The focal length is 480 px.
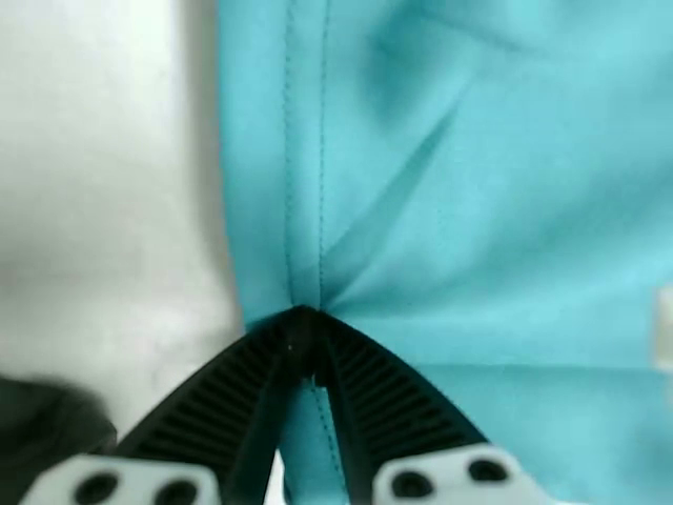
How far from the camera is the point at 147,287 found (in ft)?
0.43

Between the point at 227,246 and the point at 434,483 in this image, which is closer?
the point at 434,483

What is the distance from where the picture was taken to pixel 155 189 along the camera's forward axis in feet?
0.39

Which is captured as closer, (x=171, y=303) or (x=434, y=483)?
(x=434, y=483)

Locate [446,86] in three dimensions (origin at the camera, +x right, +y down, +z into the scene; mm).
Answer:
(29, -38, 113)

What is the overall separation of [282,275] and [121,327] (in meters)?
0.05

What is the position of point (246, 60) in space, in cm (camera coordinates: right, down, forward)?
(-1.7, -4.0, 10.4)

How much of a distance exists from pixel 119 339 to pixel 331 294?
0.205ft

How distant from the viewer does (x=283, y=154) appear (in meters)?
0.12

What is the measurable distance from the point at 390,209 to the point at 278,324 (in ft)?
0.14

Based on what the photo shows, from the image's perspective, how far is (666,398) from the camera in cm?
15.3

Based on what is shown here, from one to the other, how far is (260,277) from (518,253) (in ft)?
0.23

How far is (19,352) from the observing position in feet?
0.45

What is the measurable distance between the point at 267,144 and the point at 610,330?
115mm

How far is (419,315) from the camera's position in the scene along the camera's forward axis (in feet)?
0.44

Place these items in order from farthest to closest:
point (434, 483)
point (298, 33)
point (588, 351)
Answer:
point (588, 351), point (298, 33), point (434, 483)

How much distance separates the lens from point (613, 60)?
0.11 meters

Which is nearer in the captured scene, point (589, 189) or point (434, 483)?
point (434, 483)

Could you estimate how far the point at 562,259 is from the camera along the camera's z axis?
0.13 meters

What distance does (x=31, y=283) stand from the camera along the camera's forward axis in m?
0.13

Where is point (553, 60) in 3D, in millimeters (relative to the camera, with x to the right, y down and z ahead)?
(54, -44, 113)

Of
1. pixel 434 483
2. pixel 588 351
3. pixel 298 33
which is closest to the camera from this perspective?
pixel 434 483
